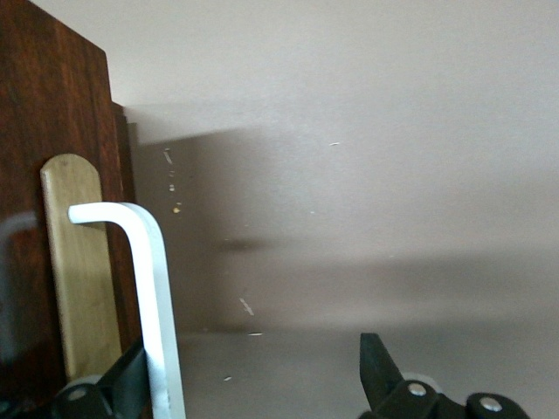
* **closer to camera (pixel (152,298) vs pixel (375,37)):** pixel (152,298)
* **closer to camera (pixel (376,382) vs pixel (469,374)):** pixel (376,382)
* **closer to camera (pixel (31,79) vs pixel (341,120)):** pixel (31,79)
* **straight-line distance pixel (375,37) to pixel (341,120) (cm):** 7
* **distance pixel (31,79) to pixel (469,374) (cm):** 32
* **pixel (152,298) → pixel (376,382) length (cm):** 9
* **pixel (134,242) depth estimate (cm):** 13
